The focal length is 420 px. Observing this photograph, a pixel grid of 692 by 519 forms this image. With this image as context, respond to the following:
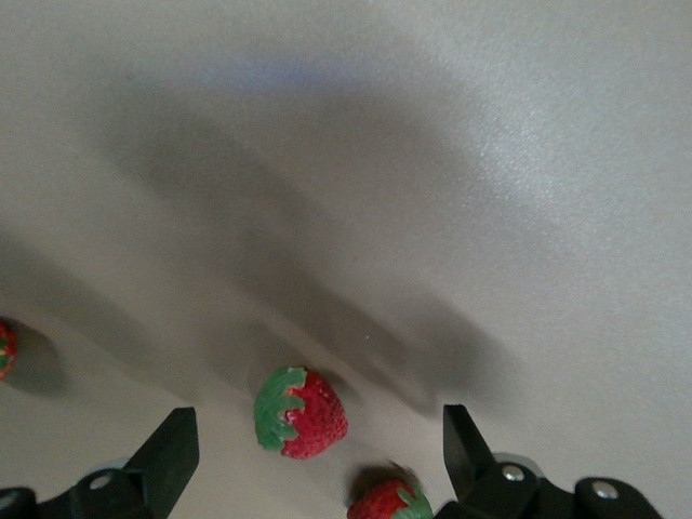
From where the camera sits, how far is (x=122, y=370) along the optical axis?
6.47 inches

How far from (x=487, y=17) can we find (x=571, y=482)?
168 millimetres

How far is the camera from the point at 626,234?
12.9cm

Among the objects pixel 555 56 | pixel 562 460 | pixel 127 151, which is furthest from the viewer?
pixel 562 460

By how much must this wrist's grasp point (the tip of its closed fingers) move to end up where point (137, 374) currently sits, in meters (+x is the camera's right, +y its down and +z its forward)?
(-0.073, -0.015, 0.001)

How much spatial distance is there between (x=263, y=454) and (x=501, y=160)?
14.4cm

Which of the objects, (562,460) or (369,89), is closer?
(369,89)

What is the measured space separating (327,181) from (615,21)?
0.09 m

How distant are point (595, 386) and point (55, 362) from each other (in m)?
0.21

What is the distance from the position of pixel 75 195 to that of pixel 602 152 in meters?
0.17

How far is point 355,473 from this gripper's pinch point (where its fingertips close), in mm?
31

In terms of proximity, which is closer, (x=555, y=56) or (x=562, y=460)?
(x=555, y=56)

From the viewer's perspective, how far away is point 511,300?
140 millimetres

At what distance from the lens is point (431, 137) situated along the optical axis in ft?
0.41

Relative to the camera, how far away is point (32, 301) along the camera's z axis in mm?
158

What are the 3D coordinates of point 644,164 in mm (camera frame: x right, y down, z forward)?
(87, -28, 121)

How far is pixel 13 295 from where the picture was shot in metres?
0.16

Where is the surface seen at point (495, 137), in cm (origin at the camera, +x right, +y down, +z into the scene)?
(4.4, -3.7, 12.4)

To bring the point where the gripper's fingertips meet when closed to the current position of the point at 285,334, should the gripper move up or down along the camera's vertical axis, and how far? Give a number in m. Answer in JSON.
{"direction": "up", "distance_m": 0.033}

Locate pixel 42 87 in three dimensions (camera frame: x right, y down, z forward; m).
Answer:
(-0.097, -0.055, 0.131)

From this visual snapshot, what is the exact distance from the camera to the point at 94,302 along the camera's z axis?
155mm

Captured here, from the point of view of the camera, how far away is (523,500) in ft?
0.31

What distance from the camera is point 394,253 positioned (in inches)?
5.46

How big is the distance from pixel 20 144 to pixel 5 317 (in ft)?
0.23

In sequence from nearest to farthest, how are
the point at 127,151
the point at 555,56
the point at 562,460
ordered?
the point at 555,56 → the point at 127,151 → the point at 562,460

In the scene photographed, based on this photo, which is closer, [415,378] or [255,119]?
[255,119]

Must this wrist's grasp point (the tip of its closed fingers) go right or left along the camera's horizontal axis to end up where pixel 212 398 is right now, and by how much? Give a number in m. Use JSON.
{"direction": "left", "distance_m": 0.043}
